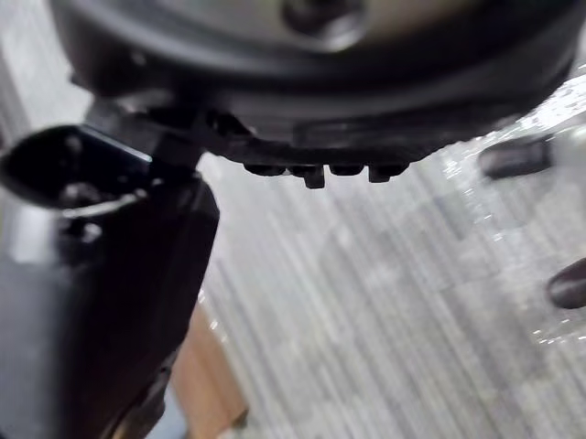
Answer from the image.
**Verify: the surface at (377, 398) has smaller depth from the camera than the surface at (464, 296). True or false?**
false

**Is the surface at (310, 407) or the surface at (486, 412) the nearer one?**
the surface at (486, 412)

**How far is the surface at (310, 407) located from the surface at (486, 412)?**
The distance is about 439 mm.

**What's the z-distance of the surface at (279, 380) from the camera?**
Roughly 824 mm from the viewpoint.

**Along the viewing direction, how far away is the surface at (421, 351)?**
About 657 mm from the camera.

